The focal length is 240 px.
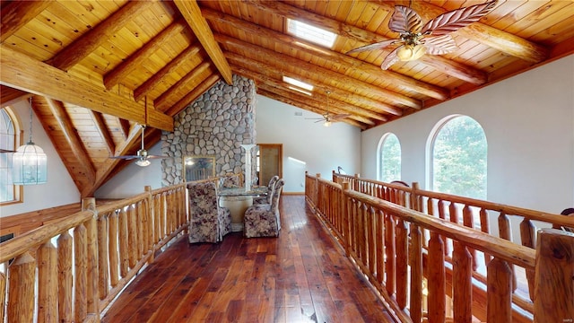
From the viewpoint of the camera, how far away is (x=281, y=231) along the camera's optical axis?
4.12 m

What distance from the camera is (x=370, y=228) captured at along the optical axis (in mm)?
2098

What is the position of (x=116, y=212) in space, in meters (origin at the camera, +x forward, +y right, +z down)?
(2.10, -1.49, 0.44)

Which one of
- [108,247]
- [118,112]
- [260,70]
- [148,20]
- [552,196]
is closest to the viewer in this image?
[108,247]

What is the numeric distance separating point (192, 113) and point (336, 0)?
18.5 feet

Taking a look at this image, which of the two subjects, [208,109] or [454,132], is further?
[208,109]

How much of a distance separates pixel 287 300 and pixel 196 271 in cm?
112

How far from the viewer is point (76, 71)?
3789 mm

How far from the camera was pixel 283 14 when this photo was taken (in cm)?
331

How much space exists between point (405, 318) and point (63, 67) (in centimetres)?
496

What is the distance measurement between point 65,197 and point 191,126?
3882mm

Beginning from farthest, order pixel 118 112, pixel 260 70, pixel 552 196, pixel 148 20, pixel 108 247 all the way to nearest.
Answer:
1. pixel 260 70
2. pixel 118 112
3. pixel 148 20
4. pixel 552 196
5. pixel 108 247

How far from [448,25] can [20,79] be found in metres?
4.66

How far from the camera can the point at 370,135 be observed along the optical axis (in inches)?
349

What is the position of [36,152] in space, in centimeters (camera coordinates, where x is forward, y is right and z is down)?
(422, -441, -17)

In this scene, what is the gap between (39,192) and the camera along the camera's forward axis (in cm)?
587

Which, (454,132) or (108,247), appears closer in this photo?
(108,247)

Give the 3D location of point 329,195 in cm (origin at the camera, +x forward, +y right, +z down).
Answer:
(405, 72, 57)

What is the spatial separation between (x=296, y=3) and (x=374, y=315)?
365 cm

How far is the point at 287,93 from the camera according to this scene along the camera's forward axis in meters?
8.30

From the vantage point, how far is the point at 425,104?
18.3ft

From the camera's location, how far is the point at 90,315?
163cm

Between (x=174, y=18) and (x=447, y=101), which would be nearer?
(x=174, y=18)
